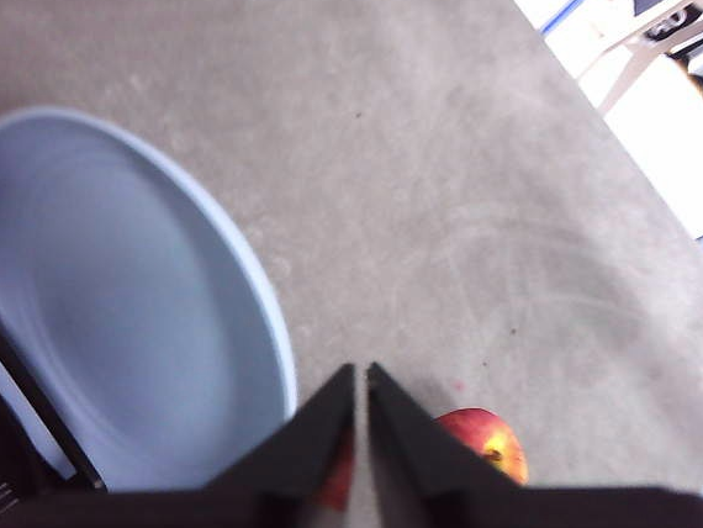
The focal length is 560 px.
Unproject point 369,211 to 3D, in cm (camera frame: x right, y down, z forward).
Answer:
(1.5, -4.5, 48.1)

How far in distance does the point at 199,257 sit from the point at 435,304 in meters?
0.28

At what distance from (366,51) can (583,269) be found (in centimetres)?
31.9

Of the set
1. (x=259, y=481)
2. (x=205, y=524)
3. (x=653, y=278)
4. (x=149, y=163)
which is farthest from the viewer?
(x=653, y=278)

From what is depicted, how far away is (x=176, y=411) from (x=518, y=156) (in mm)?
474

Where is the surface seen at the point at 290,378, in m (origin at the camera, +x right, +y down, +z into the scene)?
(-0.025, 0.047, 0.233)

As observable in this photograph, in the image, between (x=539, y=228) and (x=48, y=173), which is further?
(x=539, y=228)

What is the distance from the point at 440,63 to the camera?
608 millimetres

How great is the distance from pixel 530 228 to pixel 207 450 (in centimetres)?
41.9

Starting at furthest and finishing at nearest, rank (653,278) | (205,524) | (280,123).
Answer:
1. (653,278)
2. (280,123)
3. (205,524)

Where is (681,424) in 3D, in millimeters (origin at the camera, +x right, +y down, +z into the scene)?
(339, 165, 571)

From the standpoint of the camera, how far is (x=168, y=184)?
22.0 cm

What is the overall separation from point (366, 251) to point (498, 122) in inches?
10.18

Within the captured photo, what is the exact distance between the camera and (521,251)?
55.5 cm

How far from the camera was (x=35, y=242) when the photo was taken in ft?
0.86

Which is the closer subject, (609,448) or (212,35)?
(212,35)

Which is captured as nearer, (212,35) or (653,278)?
(212,35)

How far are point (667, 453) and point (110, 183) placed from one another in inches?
21.94

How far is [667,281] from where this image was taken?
0.66 m

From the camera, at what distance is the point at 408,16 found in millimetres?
614

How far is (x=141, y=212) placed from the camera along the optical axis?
0.777ft

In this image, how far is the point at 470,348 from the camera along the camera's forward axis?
0.48m

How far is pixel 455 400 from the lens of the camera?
17.68 inches
